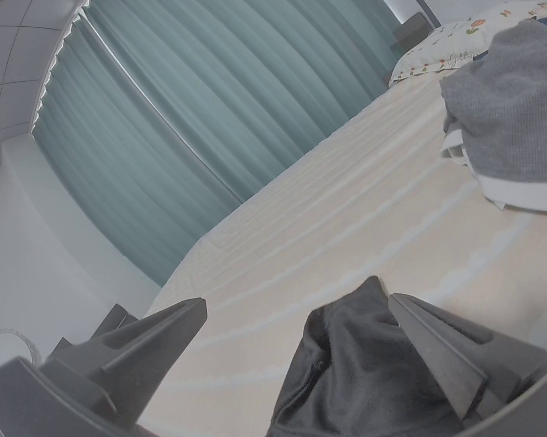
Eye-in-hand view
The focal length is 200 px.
What distance is pixel 357,299 from the camera at, in centimetres? Answer: Close to 16.6 cm.
What distance is pixel 111,159 from the camera at, in centimetres? Answer: Close to 150.0 cm.
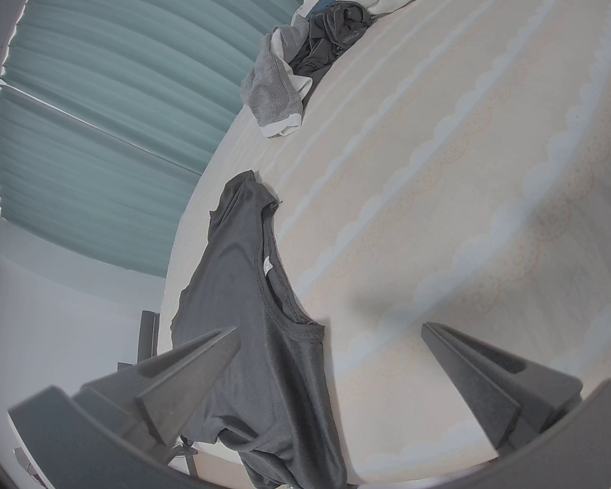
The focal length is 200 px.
What distance is pixel 445,168 from the camera at, in centimetres? Answer: Close to 10.6 cm.
What distance is pixel 198,78 from the camera at, in centimetres? Answer: Close to 104.3 cm.
